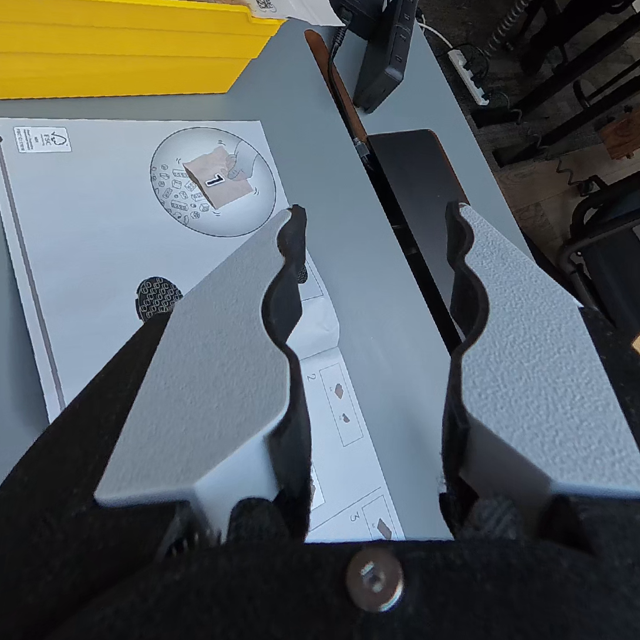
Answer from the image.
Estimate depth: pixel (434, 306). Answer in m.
That's 0.426 m.
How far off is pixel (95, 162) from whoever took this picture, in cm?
31.0 cm.
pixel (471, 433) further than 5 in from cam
No
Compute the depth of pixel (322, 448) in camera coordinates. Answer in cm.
It's 33.5 cm away.
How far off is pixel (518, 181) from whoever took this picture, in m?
It's about 1.774 m away.
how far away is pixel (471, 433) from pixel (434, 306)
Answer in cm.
I'd say 36.7 cm.
